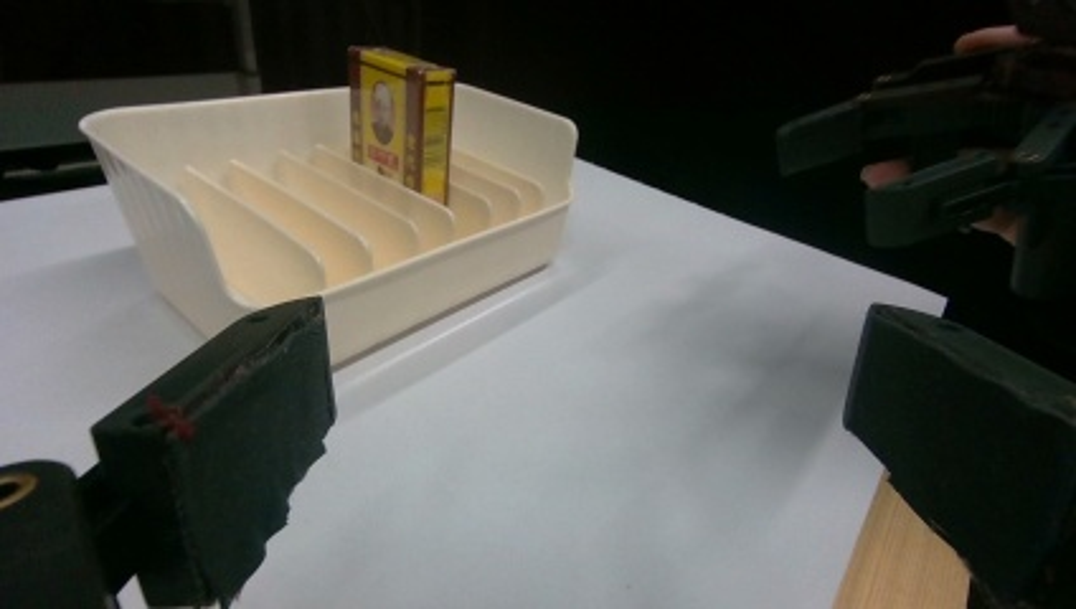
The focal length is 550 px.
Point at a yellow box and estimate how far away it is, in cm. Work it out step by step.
Location: (402, 85)
Opposite edges: (400, 54), (400, 181)
Size in the image = 181 - 54 = 127 px
True size: about 6.4 cm
Distance from the camera = focal length * true size / size in the image = 550 * 6.4 / 127 = 27.7 cm
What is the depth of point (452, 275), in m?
0.294
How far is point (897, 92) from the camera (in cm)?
25.1
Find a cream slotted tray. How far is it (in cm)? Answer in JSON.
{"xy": [267, 222], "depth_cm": 24.9}
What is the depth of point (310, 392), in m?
0.084
